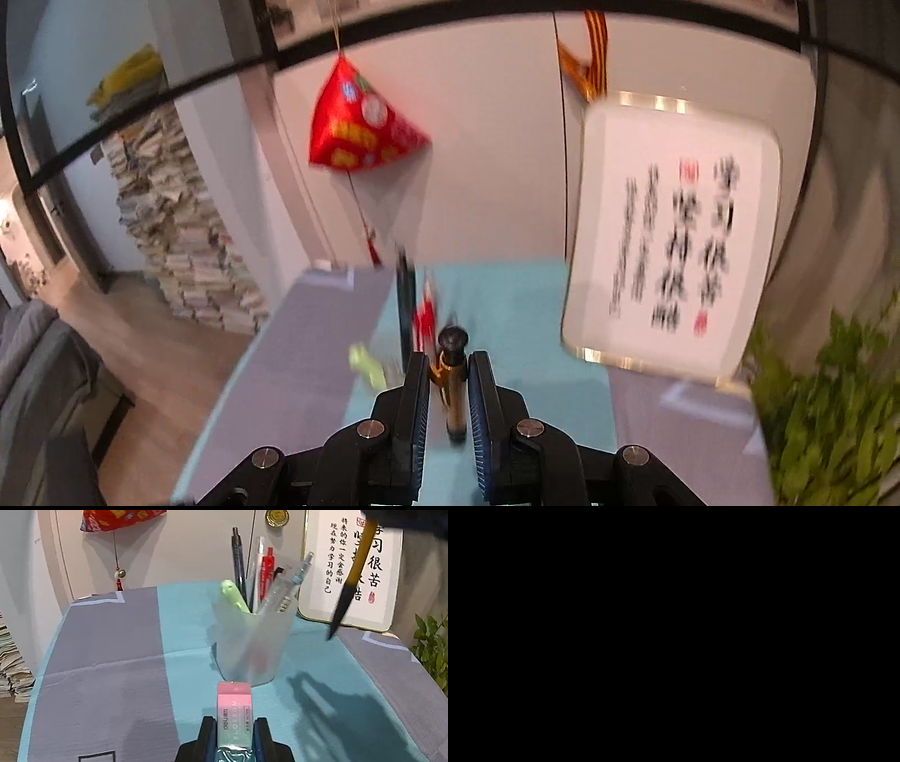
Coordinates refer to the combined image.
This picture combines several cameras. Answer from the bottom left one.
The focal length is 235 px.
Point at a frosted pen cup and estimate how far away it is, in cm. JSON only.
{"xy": [256, 642], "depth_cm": 20.7}
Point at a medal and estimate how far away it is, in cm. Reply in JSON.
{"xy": [277, 515], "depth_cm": 52.1}
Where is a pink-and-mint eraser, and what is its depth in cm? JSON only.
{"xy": [233, 722], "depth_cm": 12.4}
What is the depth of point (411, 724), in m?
0.231
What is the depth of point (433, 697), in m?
0.268
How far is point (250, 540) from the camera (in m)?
0.574
